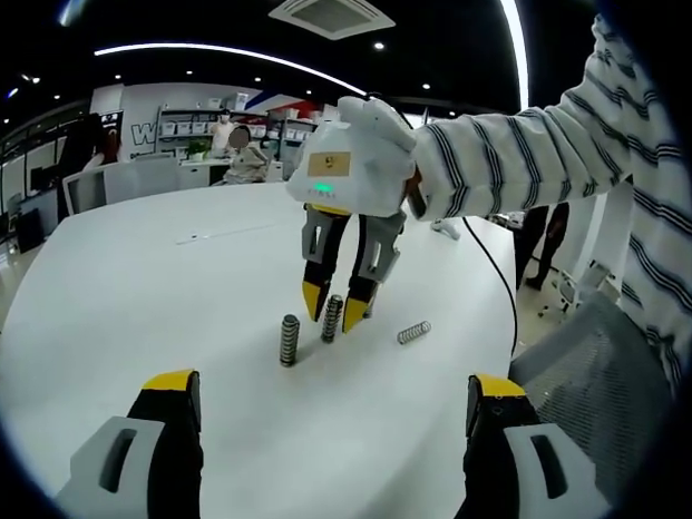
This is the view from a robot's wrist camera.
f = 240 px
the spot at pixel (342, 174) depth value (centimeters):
12
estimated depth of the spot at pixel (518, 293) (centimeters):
247
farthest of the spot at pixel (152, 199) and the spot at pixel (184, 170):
spot at pixel (184, 170)
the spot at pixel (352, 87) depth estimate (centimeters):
425
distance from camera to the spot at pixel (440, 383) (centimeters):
22
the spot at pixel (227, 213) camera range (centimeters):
61
